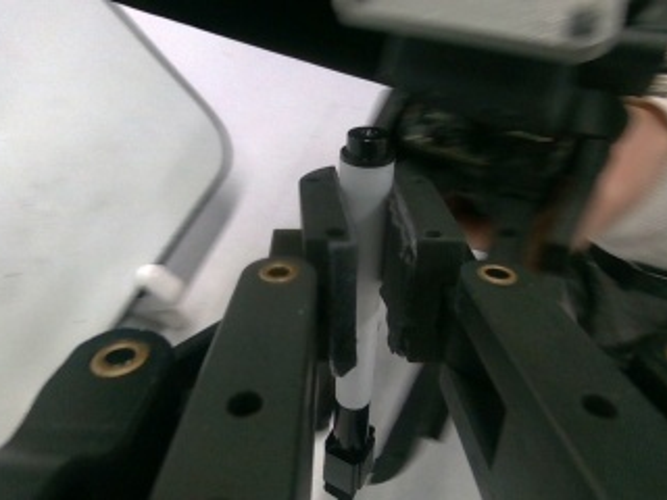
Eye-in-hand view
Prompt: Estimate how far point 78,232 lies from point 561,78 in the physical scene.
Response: ~187 millimeters

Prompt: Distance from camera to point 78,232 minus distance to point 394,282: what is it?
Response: ~88 millimeters

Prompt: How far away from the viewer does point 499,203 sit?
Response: ~151 millimeters

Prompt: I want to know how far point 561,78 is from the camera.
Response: ~129 millimeters

